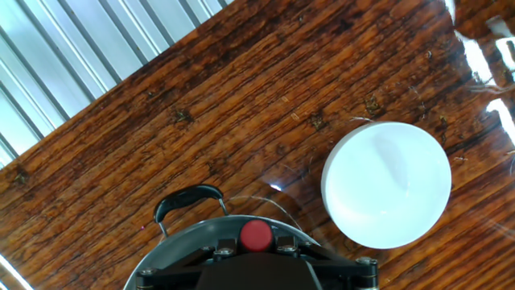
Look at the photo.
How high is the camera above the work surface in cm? Approximately 46 cm.
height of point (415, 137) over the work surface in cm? Approximately 6 cm.
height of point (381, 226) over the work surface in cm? Approximately 4 cm.
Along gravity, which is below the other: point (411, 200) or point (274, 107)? Point (274, 107).
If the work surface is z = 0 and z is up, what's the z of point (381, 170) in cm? Approximately 2 cm.
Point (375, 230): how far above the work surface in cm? Approximately 4 cm.
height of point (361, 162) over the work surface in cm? Approximately 2 cm.
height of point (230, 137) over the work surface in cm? Approximately 0 cm.
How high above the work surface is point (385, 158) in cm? Approximately 2 cm.
